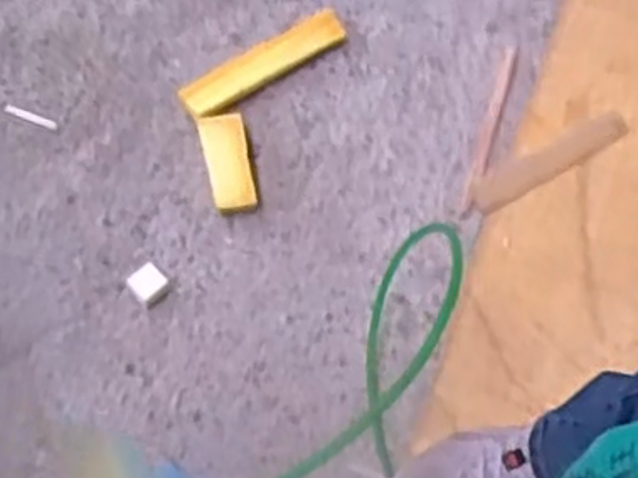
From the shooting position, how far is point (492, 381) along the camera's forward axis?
45.75 inches

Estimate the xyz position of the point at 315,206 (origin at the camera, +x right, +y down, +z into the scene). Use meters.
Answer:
(-0.004, -0.037, 1.169)

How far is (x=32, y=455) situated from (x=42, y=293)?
0.171 metres

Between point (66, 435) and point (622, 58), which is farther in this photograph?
point (622, 58)

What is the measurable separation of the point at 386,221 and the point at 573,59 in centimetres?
30.0

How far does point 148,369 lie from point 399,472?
0.284 m

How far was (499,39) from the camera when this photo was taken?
1261mm

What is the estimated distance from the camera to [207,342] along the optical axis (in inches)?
44.26

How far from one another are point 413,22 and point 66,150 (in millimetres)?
436

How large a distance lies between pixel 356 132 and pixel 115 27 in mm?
303

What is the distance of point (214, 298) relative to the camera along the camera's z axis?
1135 millimetres

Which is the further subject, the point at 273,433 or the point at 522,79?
the point at 522,79

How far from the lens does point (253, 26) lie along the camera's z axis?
1.223 meters

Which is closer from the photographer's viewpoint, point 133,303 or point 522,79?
point 133,303

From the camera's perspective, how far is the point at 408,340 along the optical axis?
1.164 metres

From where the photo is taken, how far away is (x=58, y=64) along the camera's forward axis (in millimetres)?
1182

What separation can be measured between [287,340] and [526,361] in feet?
0.885

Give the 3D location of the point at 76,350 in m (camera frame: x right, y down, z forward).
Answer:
(-0.256, 0.118, 1.096)

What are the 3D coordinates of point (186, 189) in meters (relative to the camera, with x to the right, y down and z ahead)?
(-0.148, -0.055, 1.157)

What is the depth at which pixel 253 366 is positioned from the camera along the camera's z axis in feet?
3.684

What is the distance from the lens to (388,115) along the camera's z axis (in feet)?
3.989
